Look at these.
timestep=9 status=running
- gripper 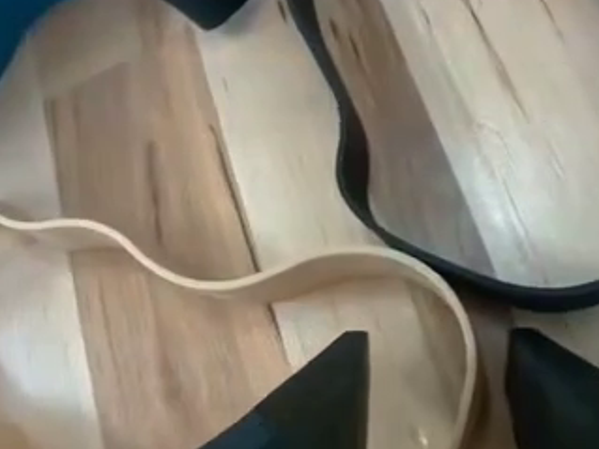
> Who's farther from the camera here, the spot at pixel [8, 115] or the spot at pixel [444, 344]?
spot at pixel [8, 115]
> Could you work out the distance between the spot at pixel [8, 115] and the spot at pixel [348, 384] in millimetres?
117
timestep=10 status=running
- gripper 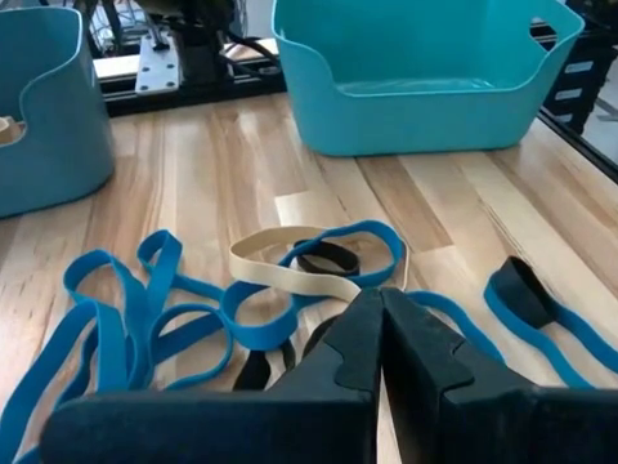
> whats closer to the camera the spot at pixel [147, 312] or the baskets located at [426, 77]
spot at pixel [147, 312]
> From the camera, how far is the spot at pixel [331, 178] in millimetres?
405
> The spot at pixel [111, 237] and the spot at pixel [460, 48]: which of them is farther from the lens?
spot at pixel [460, 48]
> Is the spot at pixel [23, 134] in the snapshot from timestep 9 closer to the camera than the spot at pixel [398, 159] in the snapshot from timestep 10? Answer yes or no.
yes
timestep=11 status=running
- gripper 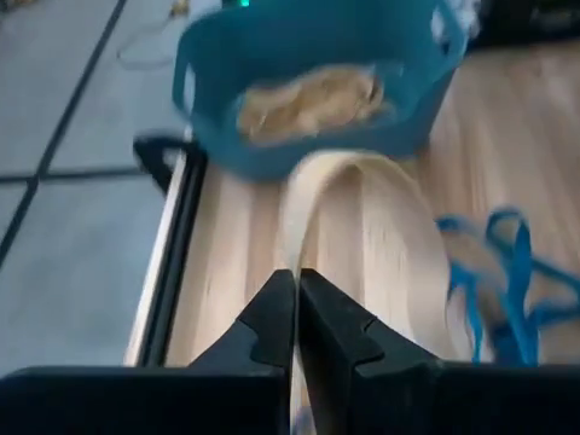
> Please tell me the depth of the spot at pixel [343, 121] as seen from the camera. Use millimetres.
418
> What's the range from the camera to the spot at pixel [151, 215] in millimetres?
1562
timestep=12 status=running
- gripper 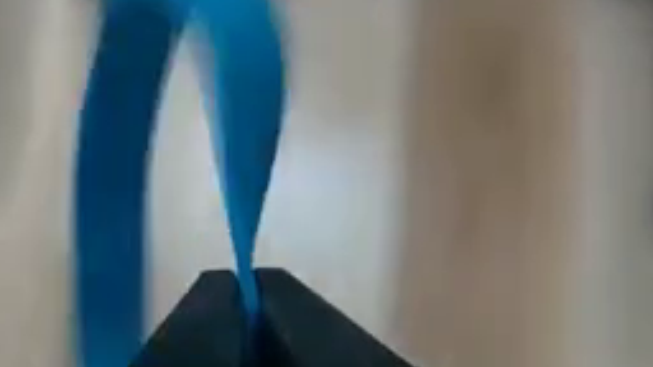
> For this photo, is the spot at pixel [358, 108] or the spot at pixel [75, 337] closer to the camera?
spot at pixel [75, 337]
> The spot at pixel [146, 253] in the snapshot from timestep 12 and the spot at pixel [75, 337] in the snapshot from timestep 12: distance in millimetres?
25
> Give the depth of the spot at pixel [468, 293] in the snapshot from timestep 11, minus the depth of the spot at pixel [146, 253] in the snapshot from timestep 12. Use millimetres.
147
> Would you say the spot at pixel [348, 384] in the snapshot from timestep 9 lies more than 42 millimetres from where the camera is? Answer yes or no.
yes
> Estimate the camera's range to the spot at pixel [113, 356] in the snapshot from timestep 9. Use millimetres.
127
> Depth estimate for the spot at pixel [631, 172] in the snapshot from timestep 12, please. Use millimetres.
225
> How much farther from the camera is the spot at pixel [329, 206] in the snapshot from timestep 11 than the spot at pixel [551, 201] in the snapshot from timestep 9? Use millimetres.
316
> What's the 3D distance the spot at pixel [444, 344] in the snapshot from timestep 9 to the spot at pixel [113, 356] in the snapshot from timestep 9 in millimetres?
66
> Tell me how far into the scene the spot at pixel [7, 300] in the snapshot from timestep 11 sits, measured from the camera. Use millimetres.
1476
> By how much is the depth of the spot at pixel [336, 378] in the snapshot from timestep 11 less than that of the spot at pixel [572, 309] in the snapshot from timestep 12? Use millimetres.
141
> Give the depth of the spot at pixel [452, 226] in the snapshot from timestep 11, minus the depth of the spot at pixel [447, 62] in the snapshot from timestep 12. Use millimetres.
153
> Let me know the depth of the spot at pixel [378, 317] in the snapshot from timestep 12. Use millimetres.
198
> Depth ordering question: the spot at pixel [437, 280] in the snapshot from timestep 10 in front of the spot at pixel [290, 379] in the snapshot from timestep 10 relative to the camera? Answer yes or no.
no
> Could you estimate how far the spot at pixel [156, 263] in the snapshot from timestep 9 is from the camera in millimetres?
118
